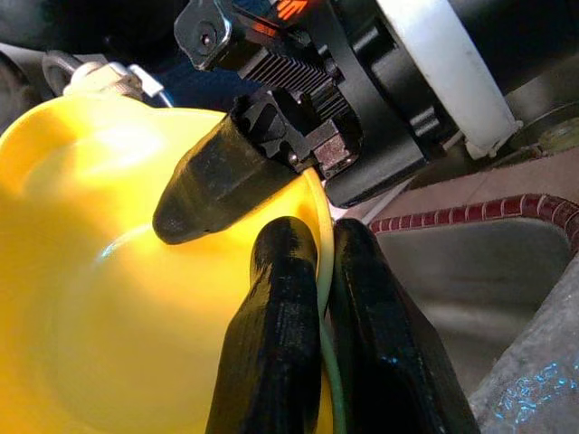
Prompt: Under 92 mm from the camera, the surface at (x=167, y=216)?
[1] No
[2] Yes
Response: [1]

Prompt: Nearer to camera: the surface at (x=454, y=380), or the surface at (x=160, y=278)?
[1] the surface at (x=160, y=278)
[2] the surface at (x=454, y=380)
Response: [2]

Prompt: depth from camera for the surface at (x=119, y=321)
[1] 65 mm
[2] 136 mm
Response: [2]

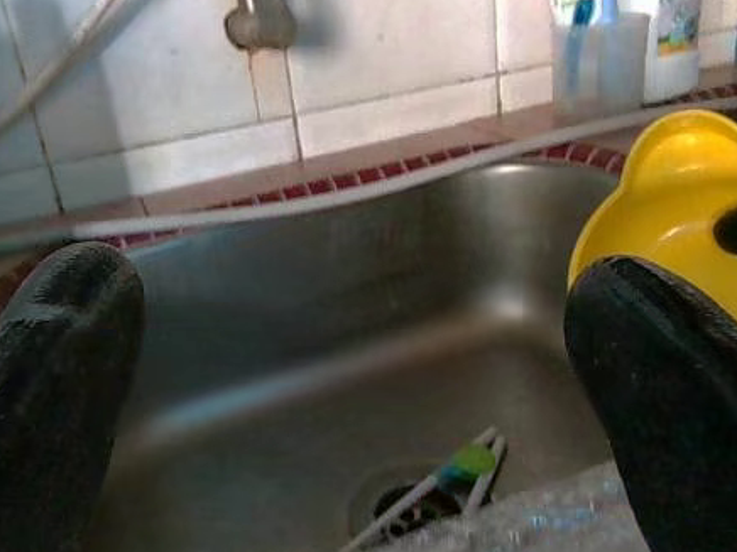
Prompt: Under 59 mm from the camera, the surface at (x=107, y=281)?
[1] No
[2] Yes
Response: [1]

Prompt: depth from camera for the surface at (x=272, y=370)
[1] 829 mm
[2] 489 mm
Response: [2]

